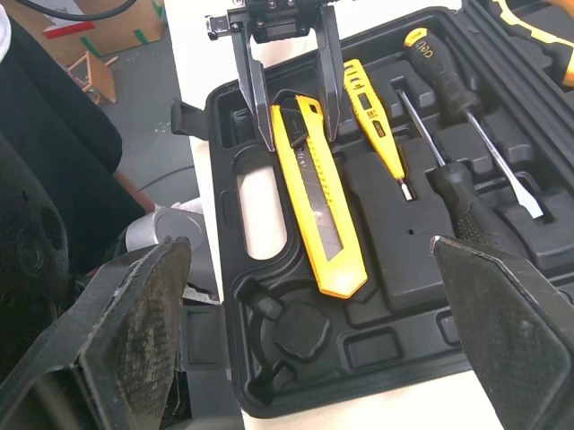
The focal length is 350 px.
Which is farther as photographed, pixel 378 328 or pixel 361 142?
pixel 361 142

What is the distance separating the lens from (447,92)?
219 millimetres

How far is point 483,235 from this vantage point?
0.17 metres

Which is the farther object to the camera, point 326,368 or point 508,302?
point 326,368

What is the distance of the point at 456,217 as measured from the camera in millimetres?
183

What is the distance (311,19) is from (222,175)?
0.376ft

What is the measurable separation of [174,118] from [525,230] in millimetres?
221

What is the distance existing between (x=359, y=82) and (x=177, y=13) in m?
0.28

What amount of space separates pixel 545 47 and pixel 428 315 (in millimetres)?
179

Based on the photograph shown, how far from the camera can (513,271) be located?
6.8 centimetres

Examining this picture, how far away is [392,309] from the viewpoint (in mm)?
172

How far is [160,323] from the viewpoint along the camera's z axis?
7.5cm

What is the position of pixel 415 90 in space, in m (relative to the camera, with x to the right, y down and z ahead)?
(0.085, -0.082, 0.229)

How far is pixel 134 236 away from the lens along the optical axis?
15.07 inches

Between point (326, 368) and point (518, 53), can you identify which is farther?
point (518, 53)

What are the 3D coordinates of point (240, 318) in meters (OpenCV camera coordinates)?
(-0.023, 0.053, 0.179)

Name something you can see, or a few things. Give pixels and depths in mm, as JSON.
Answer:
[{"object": "yellow tester pen", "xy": [370, 98], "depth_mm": 234}]

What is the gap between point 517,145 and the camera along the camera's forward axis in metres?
0.19
